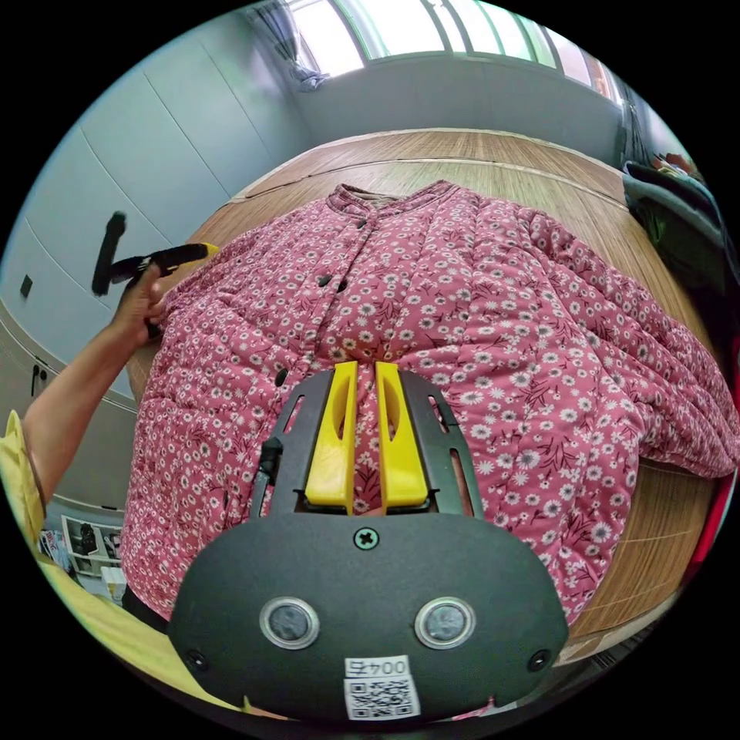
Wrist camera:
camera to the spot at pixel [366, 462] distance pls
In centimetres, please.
13.1 cm from the camera.
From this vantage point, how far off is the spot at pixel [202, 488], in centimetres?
It's roughly 14.9 cm from the lens.
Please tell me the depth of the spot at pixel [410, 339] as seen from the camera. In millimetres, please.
The camera is 163 mm from the spot at pixel [410, 339].
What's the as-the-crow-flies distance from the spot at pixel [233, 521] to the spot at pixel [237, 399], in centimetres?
Around 10.7 cm.
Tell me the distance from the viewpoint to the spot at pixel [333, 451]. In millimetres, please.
73 mm or so.
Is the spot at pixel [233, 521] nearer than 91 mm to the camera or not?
No
